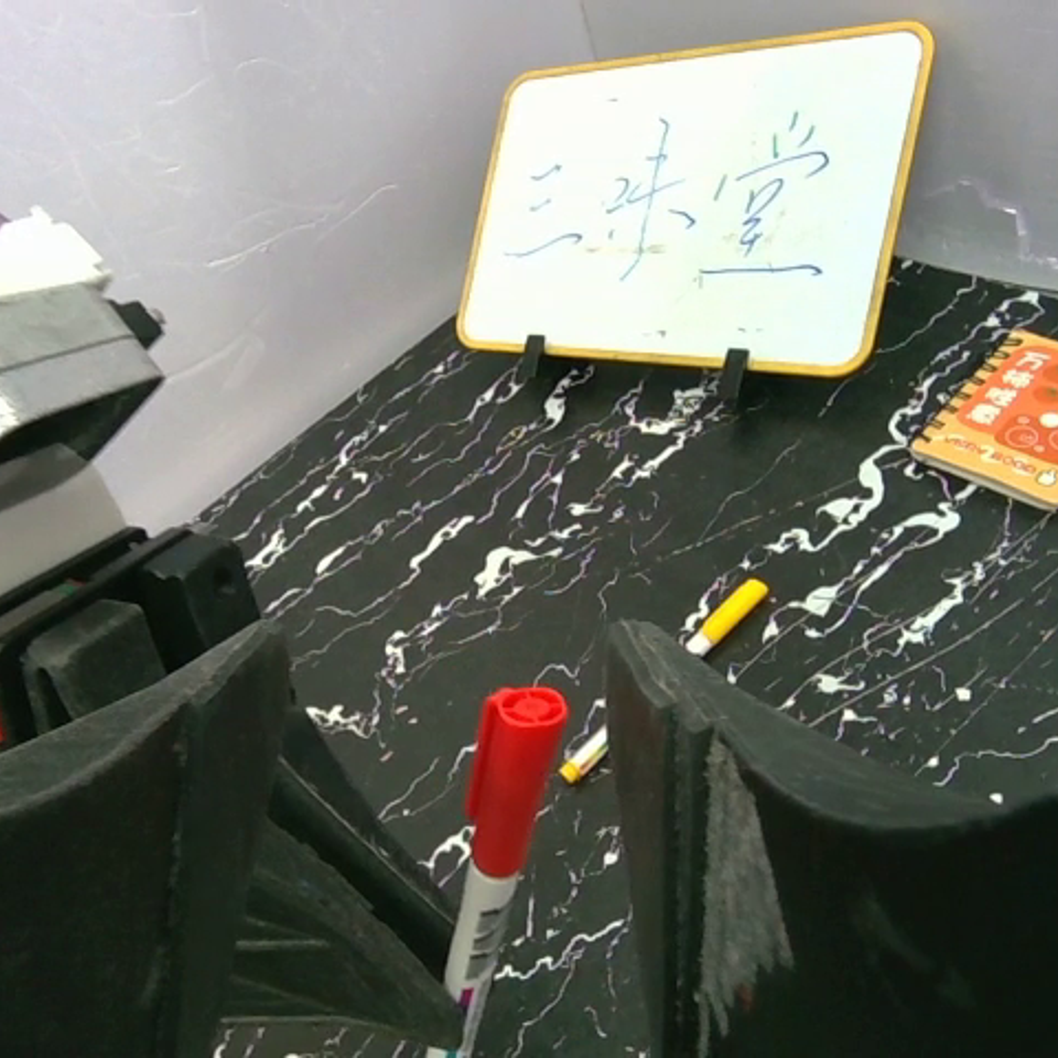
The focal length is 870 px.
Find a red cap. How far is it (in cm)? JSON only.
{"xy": [523, 717], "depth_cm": 14.8}
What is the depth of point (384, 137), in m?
0.666
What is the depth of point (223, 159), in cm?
61.0
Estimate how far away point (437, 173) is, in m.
0.704
